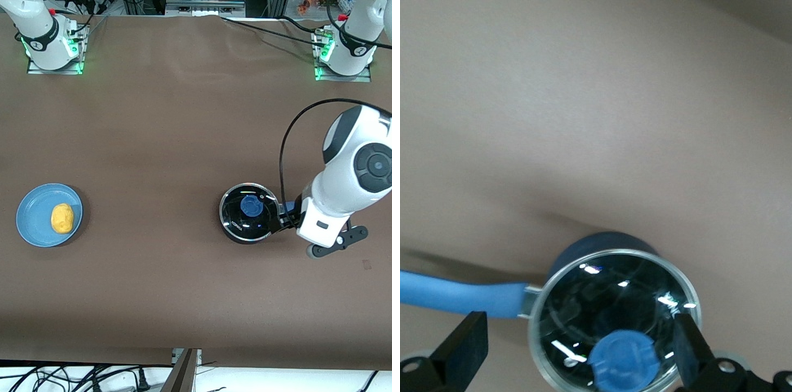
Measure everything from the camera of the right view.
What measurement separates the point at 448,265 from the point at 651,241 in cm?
25.0

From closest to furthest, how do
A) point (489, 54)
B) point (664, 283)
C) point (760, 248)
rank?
point (664, 283)
point (489, 54)
point (760, 248)

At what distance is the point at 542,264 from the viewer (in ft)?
1.284

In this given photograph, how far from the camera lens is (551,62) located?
1.167 ft

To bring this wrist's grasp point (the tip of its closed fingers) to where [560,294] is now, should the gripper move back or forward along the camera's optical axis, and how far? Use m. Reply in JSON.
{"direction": "forward", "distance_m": 0.152}

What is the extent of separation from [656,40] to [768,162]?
0.201 m

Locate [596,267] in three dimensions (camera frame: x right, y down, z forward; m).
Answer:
(0.001, 0.071, 0.315)

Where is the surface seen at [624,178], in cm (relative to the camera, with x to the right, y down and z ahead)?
(3.5, -2.1, 38.2)

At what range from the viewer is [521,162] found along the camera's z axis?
0.371 metres

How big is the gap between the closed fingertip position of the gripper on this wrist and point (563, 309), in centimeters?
16.4

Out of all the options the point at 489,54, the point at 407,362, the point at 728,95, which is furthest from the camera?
the point at 728,95

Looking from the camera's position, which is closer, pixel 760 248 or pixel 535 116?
pixel 535 116

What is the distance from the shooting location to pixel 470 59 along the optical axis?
349mm

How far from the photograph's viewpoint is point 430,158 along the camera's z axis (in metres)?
0.362

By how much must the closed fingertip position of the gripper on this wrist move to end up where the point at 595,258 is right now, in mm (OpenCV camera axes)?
(7, -1, 154)

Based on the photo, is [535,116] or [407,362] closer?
[407,362]

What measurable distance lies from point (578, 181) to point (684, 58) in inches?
7.41

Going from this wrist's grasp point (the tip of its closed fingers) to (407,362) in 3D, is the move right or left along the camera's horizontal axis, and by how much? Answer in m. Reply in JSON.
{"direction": "left", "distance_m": 0.055}

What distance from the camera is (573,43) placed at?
0.353 meters

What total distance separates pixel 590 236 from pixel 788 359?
34.1 cm

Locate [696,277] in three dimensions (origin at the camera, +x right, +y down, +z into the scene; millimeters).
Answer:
(132, 107, 409)

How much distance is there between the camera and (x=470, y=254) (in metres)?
0.383

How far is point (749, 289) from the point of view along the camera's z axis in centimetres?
41.8

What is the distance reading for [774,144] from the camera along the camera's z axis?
15.24 inches

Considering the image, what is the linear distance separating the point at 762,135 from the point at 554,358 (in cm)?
35.1

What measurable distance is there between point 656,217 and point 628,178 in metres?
0.061

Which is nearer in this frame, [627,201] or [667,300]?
[667,300]
